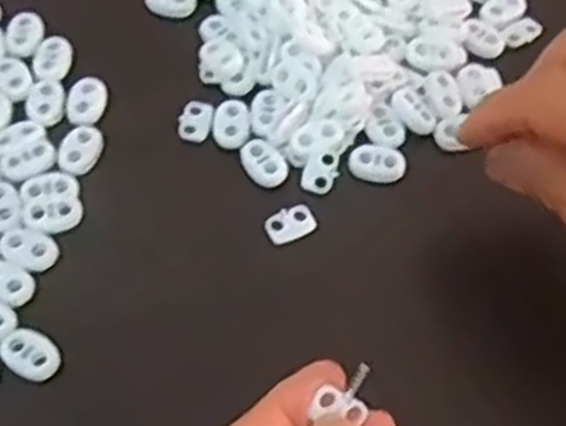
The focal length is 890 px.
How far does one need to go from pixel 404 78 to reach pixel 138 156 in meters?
0.12

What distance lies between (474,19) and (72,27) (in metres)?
0.18

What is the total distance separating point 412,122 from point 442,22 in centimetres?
5.2

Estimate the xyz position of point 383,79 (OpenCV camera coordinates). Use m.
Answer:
(0.043, -0.055, 0.378)

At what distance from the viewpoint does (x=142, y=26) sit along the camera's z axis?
0.41m

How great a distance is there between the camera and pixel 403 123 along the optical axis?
373 millimetres

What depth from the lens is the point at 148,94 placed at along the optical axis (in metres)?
0.39

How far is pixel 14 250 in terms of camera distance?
34.3 centimetres

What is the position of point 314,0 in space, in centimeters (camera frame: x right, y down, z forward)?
(1.4, -9.2, 39.4)

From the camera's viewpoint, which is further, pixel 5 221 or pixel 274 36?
pixel 274 36

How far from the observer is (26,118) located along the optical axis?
377mm

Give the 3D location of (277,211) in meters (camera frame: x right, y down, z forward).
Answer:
(-0.002, 0.000, 0.355)

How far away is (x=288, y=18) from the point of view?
1.279ft

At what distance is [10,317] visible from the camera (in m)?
0.33

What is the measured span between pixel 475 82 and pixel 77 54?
17.4 centimetres

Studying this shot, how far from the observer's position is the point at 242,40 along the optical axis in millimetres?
393

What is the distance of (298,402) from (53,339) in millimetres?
110

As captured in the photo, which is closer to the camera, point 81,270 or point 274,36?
point 81,270

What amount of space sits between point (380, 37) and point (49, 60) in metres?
0.14

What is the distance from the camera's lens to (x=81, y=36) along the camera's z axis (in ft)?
1.32
